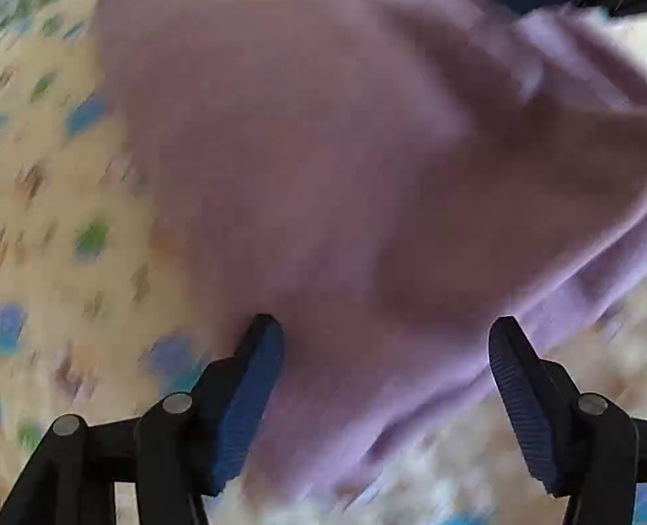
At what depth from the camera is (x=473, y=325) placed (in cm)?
12.1

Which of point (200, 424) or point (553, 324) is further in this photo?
point (553, 324)

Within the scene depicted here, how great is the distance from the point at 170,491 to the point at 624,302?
0.172m

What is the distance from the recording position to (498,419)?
141 millimetres

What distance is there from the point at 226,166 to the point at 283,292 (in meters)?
0.053

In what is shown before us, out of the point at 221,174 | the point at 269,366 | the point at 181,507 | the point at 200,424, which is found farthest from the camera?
the point at 221,174

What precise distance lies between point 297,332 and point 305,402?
23mm

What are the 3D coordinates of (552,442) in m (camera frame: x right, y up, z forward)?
(0.040, -0.035, 0.062)

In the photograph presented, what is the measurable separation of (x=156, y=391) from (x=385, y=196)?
0.123 meters

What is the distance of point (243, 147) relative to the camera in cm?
15.0

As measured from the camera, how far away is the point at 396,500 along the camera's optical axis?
0.137m

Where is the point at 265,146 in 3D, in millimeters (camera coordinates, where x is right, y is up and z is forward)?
(-22, 43, 148)

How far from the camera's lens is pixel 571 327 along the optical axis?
139 mm

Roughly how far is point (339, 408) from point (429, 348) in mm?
34

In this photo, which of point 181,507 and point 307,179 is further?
point 307,179

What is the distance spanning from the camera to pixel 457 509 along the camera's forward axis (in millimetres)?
130

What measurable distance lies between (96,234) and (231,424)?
0.531 feet

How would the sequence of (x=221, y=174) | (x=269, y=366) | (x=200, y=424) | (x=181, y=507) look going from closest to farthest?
(x=181, y=507), (x=200, y=424), (x=269, y=366), (x=221, y=174)

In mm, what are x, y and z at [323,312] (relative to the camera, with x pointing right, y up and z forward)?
(0, -16, 132)

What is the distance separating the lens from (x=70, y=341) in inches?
6.82

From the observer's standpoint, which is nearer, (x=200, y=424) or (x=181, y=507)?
(x=181, y=507)

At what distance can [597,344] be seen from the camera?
0.135 m

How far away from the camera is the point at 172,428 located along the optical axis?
0.236 ft
